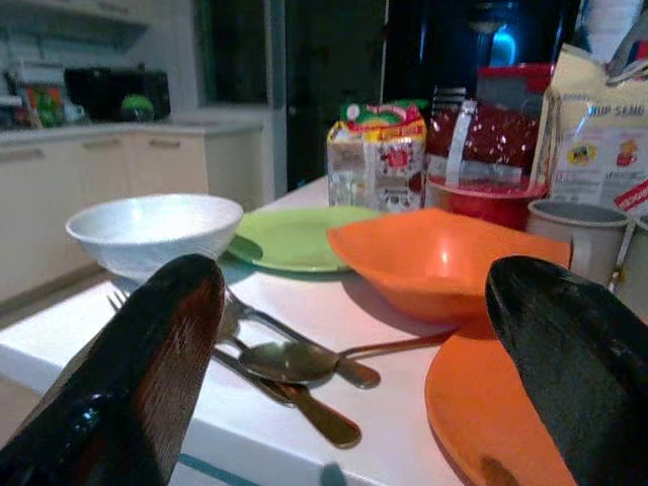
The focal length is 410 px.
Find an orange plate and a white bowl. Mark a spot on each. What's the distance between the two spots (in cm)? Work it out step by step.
Orange plate: pixel (464, 410), depth: about 23.0 cm
White bowl: pixel (169, 220), depth: about 44.3 cm
Offset across the image: about 27.3 cm
Depth offset = 44.3 - 23.0 = 21.3 cm
Distance = sqrt(offset across the image^2 + depth offset^2) = sqrt(27.3^2 + 21.3^2) = 34.6 cm
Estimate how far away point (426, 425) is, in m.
0.230
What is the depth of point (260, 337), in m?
0.305
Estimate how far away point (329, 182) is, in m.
0.616
